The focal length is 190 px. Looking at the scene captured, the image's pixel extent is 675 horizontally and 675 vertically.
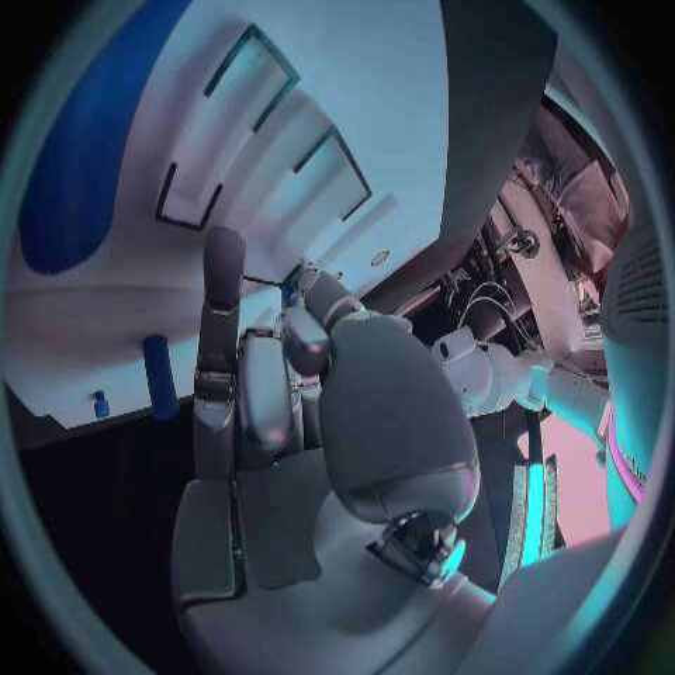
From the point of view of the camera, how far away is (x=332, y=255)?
0.492ft

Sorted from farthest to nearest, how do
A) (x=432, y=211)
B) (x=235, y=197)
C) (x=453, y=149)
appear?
(x=432, y=211), (x=453, y=149), (x=235, y=197)

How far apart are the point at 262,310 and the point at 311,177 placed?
11.8 centimetres

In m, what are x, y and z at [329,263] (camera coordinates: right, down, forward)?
(-0.002, -0.050, 0.158)

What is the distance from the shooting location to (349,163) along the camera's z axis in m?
0.064

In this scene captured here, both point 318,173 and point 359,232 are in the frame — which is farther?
point 359,232

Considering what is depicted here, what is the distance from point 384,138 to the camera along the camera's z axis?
7.6 cm

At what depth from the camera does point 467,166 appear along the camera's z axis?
4.66 inches

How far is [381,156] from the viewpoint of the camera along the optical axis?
0.282 feet

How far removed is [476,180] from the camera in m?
0.143

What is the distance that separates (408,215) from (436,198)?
3.4cm

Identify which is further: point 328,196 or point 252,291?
point 252,291

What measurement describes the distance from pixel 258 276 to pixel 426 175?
134 millimetres

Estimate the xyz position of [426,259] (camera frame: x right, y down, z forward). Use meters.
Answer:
(0.173, -0.113, 0.312)

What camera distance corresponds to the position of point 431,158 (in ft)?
0.323

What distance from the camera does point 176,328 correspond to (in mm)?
108

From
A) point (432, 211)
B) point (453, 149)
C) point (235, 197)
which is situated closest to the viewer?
point (235, 197)

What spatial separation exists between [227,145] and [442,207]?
0.206 meters

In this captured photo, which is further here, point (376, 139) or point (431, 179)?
point (431, 179)

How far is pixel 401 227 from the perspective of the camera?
0.543ft

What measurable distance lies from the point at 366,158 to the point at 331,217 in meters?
0.034

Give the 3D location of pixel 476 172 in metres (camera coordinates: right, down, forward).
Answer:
(0.143, -0.131, 0.129)

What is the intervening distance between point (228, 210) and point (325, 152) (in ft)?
0.136
